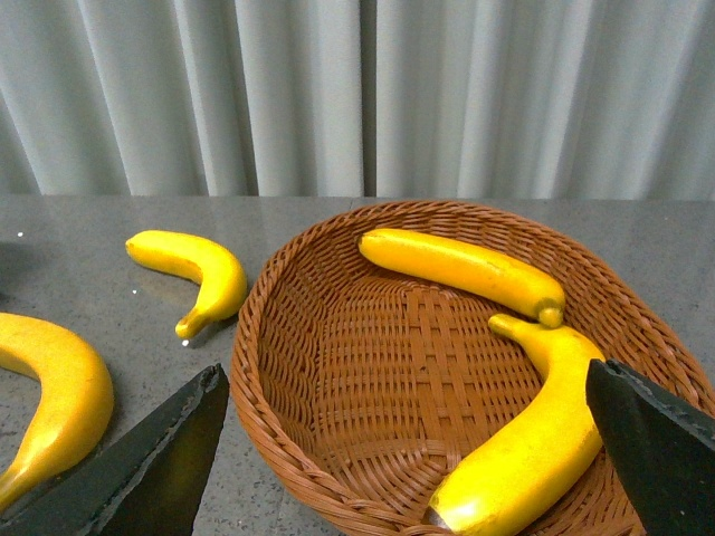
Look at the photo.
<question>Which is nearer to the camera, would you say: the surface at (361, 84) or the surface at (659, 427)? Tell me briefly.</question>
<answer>the surface at (659, 427)</answer>
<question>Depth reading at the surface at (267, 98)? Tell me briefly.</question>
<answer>Roughly 60.1 centimeters from the viewpoint.</answer>
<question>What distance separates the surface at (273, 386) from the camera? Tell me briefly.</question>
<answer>26.5 centimeters from the camera.</answer>
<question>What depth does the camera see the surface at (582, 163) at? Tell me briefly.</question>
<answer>66.2 centimeters or so.</answer>
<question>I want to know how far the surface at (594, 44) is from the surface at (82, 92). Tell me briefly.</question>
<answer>Roughly 69.2 centimeters.</answer>
